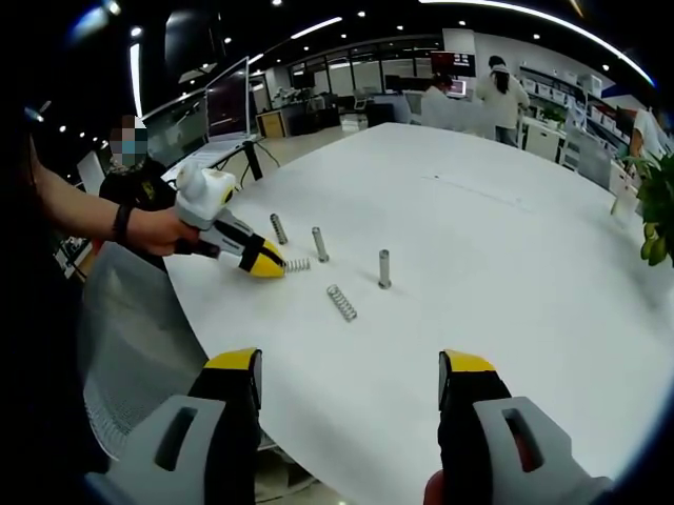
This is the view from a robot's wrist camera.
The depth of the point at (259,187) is 601 millimeters.
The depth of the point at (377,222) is 390 millimeters.
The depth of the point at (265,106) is 4520 millimeters.
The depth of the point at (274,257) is 325 millimeters.
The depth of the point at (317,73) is 4175 millimeters.
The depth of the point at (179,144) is 3872 millimeters.
